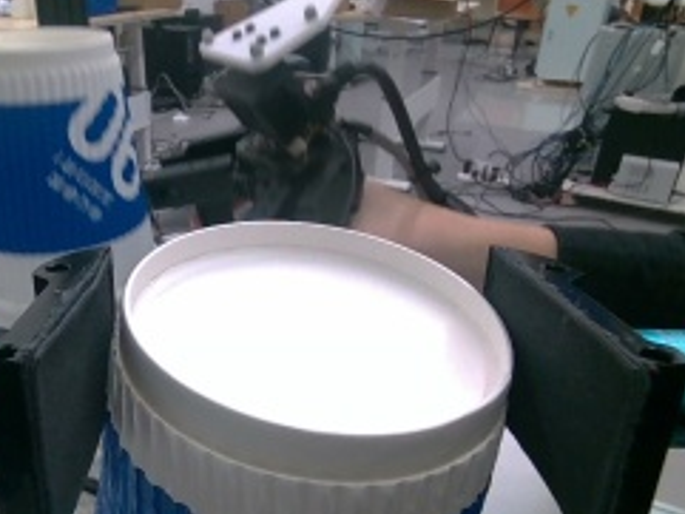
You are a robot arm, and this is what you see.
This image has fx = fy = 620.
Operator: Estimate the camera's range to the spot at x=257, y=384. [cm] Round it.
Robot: 8
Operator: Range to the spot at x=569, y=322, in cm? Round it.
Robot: 9
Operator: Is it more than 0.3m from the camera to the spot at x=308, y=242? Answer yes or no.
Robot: no
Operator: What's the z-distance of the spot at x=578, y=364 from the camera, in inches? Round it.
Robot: 3
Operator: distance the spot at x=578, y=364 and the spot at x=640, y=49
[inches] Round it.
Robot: 121
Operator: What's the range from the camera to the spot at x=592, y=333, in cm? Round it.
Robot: 8
